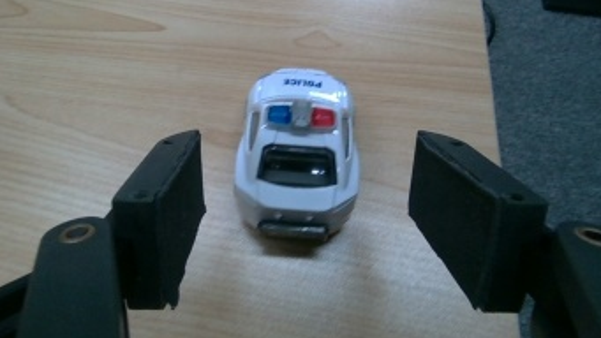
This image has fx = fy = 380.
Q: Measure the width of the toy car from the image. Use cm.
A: 3.9 cm.
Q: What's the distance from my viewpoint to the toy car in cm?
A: 11.7 cm.
